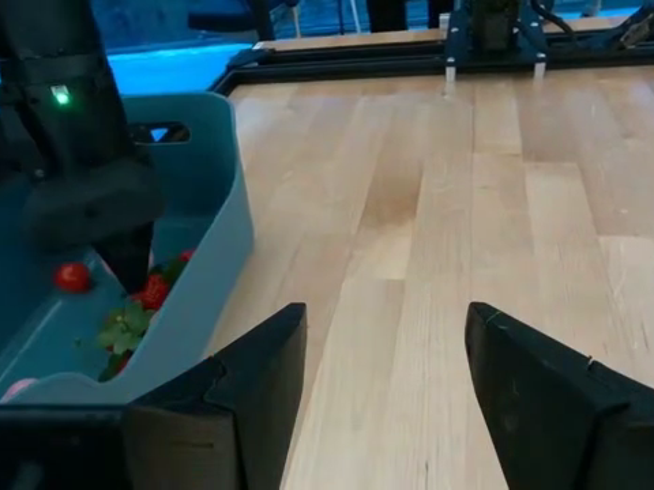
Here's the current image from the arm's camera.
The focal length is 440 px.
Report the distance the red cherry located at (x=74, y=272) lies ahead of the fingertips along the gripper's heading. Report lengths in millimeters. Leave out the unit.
232

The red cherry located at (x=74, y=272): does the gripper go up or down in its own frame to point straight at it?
down

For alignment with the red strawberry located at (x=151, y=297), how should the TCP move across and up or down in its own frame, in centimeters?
left by 15.1 and down by 8.4

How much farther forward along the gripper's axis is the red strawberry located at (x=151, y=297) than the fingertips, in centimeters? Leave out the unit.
18.5

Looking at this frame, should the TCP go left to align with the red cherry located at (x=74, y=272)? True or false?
True

